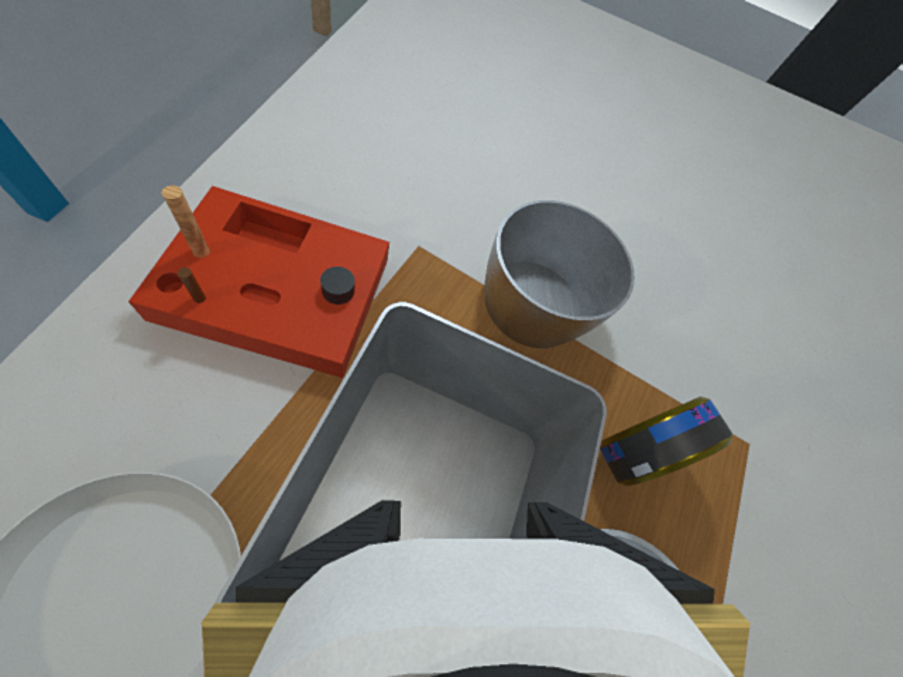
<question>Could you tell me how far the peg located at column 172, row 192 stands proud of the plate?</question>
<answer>0.060 metres.</answer>
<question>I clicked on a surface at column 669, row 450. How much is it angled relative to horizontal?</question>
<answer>38°.</answer>
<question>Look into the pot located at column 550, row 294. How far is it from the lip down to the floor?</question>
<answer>0.069 metres.</answer>
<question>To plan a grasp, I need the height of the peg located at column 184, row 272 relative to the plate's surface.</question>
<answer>0.031 metres.</answer>
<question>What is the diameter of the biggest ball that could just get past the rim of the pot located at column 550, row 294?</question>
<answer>0.110 metres.</answer>
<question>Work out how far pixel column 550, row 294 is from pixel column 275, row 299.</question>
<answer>0.241 metres.</answer>
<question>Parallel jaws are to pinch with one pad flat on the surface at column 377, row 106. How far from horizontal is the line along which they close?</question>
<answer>90°.</answer>
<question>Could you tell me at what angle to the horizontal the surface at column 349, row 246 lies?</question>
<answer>0°.</answer>
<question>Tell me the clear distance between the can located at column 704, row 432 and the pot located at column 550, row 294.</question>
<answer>0.077 metres.</answer>
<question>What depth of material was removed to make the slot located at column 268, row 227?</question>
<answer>0.023 metres.</answer>
